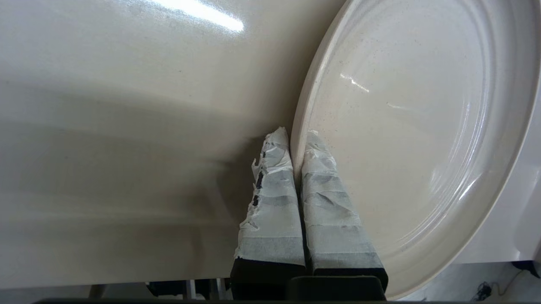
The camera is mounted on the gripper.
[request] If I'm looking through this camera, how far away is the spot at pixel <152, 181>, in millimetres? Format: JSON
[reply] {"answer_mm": 136}
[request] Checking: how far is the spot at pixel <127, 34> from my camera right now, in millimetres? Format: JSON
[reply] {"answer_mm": 133}
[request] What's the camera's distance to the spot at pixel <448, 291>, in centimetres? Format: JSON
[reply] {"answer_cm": 227.8}
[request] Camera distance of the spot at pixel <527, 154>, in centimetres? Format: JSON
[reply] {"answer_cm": 29.3}
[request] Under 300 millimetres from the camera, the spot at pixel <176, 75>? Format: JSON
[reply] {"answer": true}
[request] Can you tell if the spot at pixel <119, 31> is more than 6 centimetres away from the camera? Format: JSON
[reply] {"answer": true}
